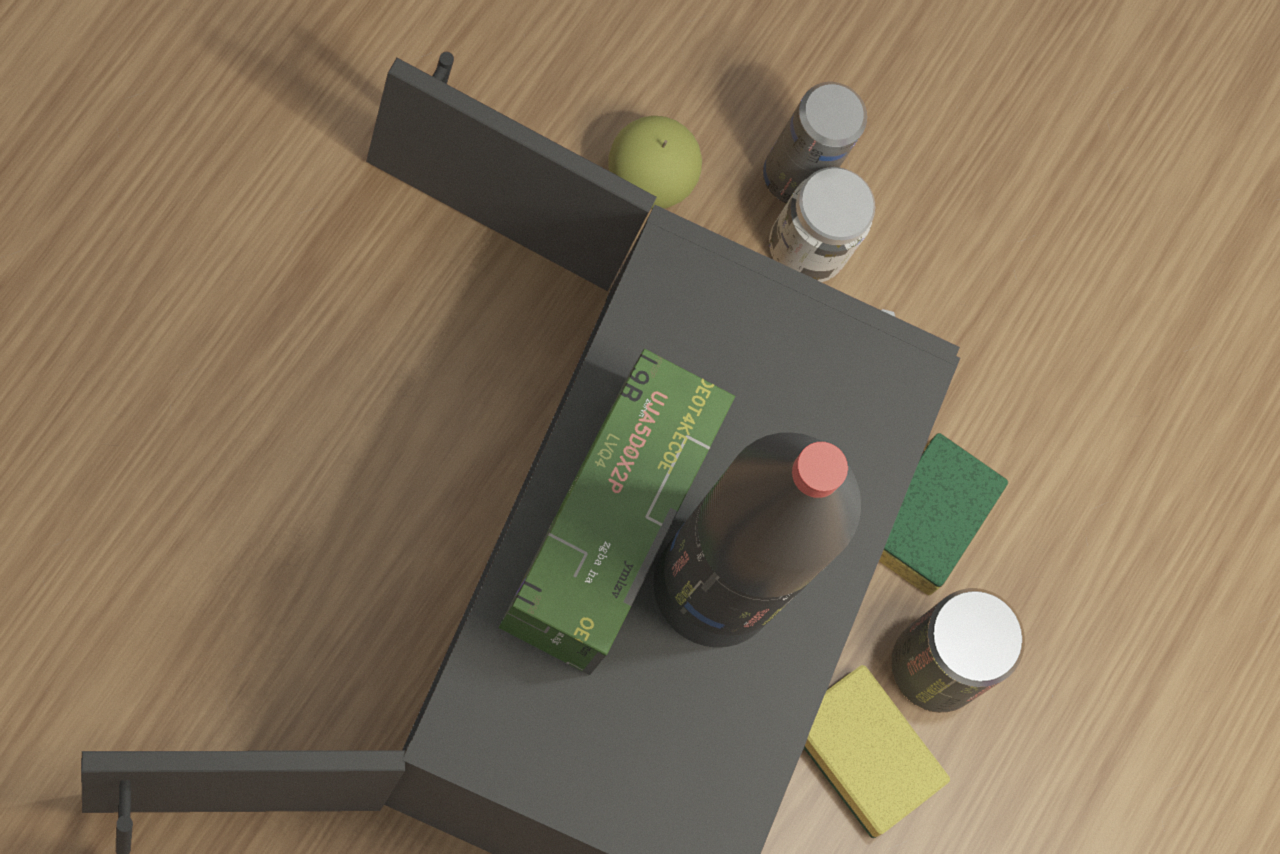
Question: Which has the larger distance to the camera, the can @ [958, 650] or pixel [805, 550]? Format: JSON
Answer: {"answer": "can @ [958, 650]"}

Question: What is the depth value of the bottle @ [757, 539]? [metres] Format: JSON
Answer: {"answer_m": 1.74}

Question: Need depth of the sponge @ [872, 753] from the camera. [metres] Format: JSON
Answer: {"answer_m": 2.13}

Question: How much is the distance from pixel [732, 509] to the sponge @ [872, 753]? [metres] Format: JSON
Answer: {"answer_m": 0.44}

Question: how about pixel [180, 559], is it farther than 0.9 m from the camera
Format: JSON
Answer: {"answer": true}

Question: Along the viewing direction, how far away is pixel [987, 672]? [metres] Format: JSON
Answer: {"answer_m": 2.08}

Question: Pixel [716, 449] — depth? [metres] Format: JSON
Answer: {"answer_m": 2.01}

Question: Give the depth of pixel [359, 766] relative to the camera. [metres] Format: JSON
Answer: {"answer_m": 1.90}

